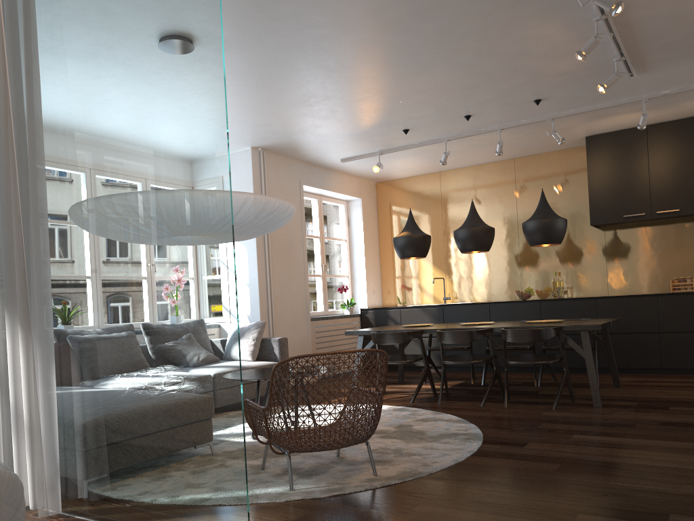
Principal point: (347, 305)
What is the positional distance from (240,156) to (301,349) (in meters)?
2.39

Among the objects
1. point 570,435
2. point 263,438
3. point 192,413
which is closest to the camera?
point 192,413

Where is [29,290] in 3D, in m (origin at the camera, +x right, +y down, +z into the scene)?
(-1.53, -0.08, 2.89)

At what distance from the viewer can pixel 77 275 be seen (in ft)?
9.28

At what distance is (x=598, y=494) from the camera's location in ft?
9.19

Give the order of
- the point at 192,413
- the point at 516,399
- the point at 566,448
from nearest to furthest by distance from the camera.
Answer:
the point at 192,413, the point at 566,448, the point at 516,399

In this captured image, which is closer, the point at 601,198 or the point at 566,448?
the point at 566,448

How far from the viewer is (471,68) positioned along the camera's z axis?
4.82 metres

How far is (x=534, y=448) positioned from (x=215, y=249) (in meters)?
2.42

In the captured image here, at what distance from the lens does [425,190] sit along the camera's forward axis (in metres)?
8.73

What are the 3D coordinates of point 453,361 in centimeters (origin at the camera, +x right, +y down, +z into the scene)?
(95, 50, 538)

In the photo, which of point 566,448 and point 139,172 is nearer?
point 139,172

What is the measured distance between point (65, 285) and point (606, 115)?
566cm

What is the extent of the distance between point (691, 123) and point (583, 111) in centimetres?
145

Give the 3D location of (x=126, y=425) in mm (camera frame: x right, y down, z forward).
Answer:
(-983, 532, 2671)

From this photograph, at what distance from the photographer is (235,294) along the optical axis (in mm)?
2298

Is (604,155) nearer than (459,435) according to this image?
No

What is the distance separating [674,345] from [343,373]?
4.90 meters

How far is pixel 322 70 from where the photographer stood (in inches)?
184

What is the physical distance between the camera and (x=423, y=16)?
3.89m

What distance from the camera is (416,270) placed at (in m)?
8.84

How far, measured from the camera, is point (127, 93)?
260cm

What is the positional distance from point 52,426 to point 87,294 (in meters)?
0.63
